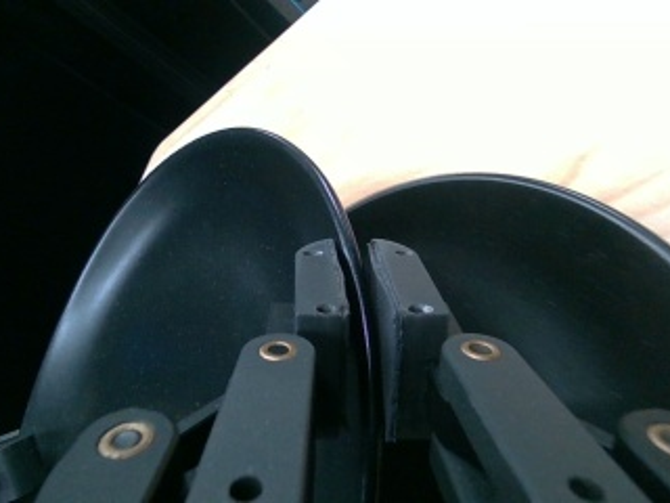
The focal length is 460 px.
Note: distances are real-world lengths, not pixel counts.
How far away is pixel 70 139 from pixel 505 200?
49.18 inches

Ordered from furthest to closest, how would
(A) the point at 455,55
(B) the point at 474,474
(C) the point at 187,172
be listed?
(A) the point at 455,55 > (C) the point at 187,172 > (B) the point at 474,474

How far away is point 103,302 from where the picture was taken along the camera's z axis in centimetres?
22.1

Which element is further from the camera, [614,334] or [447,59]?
[447,59]

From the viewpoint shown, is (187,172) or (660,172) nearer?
(660,172)

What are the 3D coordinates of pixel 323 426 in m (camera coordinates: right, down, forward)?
(-0.002, 0.031, 0.080)

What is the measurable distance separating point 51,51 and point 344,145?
43.31 inches

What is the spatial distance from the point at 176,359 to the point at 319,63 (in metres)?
0.308

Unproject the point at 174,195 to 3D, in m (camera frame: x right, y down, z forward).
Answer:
(-0.071, -0.025, 0.199)

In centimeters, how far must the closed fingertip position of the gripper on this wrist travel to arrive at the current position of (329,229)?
1.3

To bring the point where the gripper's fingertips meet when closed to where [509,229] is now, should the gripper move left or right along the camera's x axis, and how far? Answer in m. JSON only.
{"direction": "right", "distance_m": 0.052}

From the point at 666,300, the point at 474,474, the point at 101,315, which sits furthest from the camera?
the point at 101,315

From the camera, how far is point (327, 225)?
0.120 meters

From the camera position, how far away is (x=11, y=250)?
3.596 ft

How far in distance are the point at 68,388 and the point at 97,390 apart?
0.014 metres

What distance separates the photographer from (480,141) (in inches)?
8.72

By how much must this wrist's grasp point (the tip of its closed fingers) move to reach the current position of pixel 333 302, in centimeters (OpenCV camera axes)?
(-0.4, 0.3, -3.2)

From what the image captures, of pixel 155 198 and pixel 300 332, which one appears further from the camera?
pixel 155 198

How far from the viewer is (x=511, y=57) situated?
0.233 meters

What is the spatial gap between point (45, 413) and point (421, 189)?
0.644 ft

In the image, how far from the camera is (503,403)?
5.8cm

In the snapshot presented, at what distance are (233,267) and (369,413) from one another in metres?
0.111

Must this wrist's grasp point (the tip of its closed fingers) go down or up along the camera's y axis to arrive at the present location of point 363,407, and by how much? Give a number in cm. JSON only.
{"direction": "down", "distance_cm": 2.2}

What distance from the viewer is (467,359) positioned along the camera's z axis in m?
0.067

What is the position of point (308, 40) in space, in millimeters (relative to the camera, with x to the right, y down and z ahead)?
(-27, -212, 456)

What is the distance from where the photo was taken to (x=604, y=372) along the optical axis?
0.380 feet

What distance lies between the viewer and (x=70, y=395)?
0.208 metres
